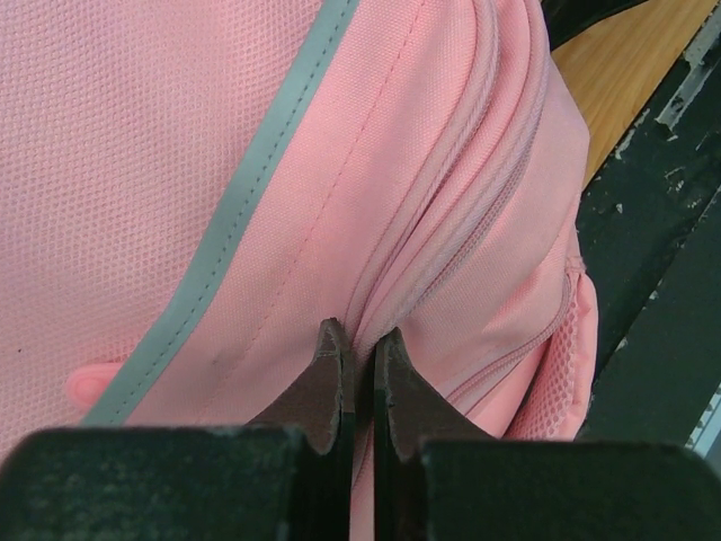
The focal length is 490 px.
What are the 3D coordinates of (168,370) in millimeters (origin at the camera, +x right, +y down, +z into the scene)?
(-55, 29, 141)

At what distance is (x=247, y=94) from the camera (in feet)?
0.46

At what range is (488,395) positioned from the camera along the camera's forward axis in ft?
0.62

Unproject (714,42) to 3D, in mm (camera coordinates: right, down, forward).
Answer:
(236, -152, 317)

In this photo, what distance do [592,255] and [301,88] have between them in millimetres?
210

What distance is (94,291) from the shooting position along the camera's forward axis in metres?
0.14

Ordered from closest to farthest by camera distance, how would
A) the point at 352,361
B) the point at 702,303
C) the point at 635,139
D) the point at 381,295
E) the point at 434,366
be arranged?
the point at 352,361 < the point at 381,295 < the point at 434,366 < the point at 702,303 < the point at 635,139

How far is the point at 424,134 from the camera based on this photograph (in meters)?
0.13

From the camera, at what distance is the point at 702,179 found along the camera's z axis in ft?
0.95

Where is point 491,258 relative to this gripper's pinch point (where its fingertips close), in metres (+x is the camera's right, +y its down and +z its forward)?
(0.039, -0.023, 0.001)

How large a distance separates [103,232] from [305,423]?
3.62 inches

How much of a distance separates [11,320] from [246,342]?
6.4 cm

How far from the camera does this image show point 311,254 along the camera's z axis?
0.471 ft

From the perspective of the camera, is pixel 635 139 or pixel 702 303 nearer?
pixel 702 303

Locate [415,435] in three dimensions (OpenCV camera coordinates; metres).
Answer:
(0.008, 0.024, 0.070)

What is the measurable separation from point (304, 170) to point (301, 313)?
0.04 metres

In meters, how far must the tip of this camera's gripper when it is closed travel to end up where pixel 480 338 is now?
0.04

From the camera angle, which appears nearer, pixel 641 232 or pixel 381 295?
pixel 381 295

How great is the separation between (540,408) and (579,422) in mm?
18

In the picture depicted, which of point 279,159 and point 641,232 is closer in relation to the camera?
point 279,159

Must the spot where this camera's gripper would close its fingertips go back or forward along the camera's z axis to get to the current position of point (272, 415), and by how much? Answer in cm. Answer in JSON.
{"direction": "back", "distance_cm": 7.2}

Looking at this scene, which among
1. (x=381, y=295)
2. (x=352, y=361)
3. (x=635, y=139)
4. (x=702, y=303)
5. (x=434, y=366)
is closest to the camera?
(x=352, y=361)

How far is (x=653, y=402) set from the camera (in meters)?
0.26

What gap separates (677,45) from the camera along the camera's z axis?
317 millimetres

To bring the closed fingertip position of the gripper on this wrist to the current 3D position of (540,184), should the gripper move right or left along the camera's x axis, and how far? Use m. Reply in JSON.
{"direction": "right", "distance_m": 0.057}

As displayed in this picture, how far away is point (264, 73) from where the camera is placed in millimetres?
141

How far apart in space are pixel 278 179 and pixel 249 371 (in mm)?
57
